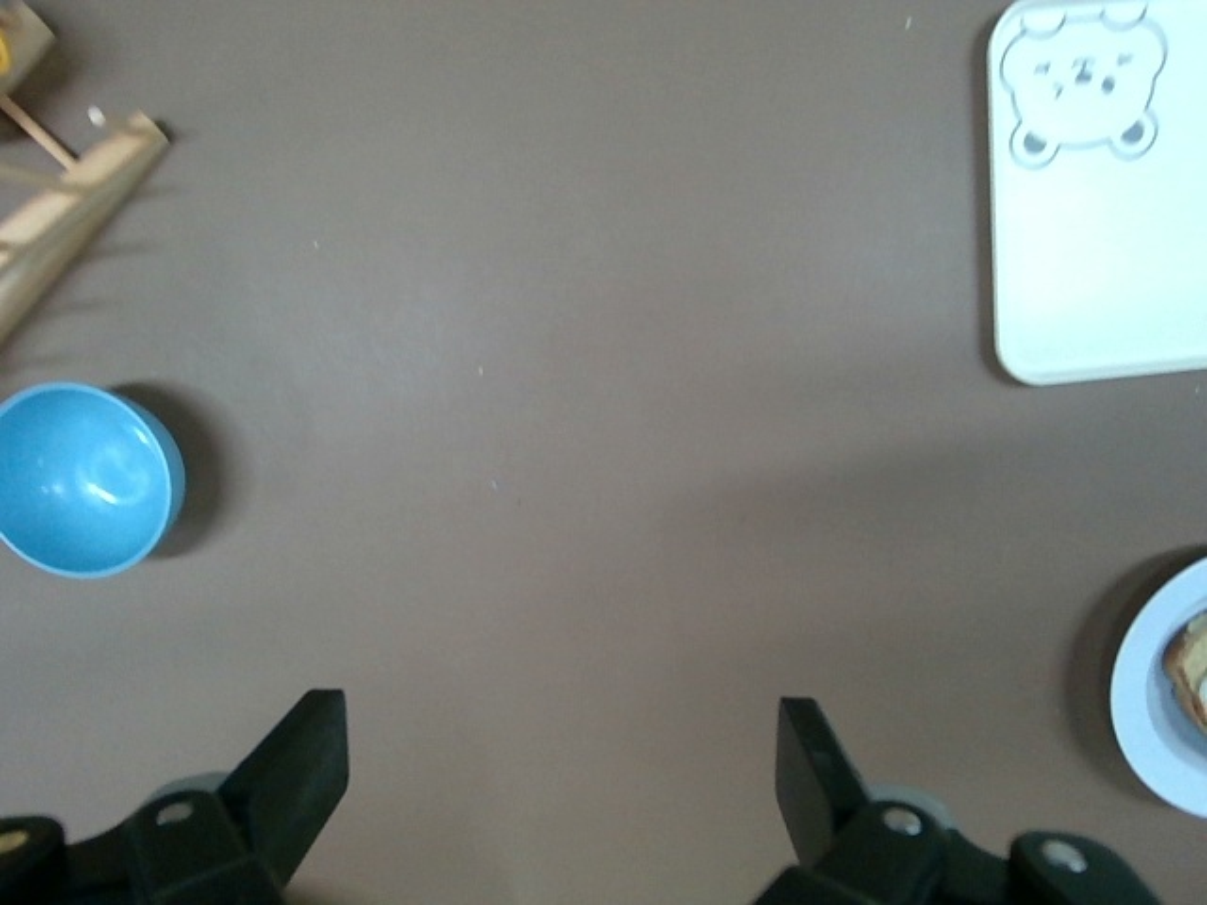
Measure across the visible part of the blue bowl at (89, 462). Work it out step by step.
True size ~ 13.5 cm
Edge pixels: (92, 387), (92, 575)
Size in the image = 575 - 387 = 188 px
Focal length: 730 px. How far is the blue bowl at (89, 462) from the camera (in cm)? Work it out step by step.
Depth = focal length * true size / size in the image = 730 * 13.5 / 188 = 52.4 cm
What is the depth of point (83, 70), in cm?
51.1
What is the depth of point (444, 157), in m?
0.519
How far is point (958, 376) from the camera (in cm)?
54.2
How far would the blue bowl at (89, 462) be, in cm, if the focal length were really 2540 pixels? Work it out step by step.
Depth = focal length * true size / size in the image = 2540 * 13.5 / 188 = 182.4 cm
